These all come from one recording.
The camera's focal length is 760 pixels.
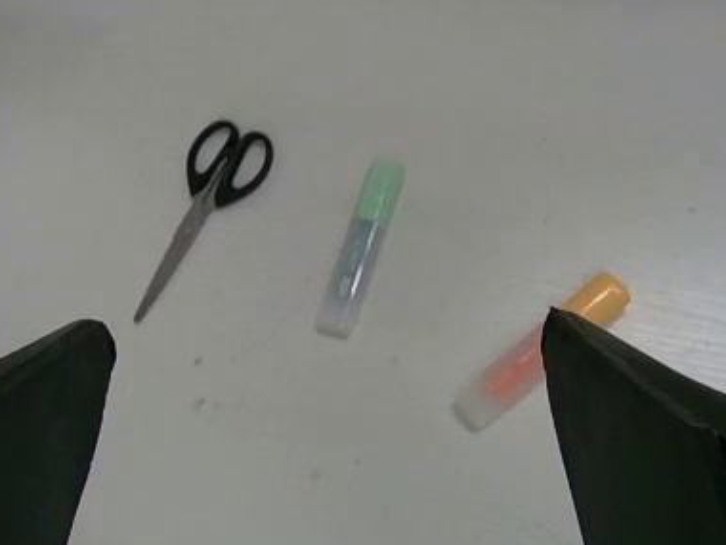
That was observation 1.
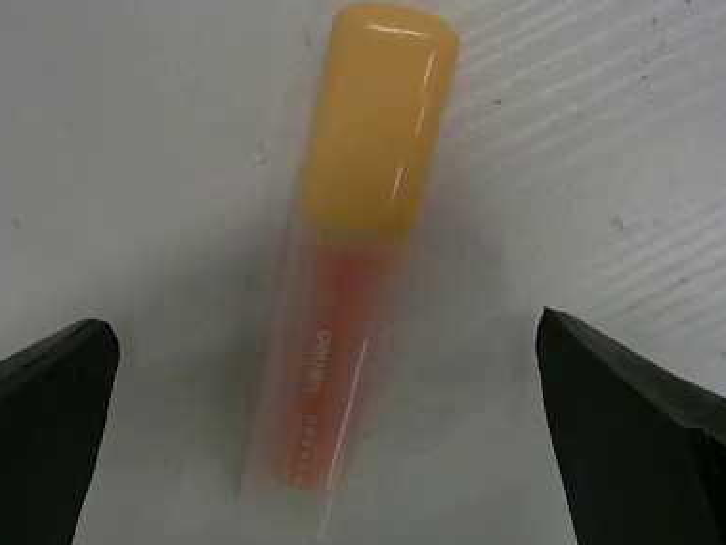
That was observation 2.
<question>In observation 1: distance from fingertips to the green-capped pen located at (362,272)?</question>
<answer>13.2 in</answer>
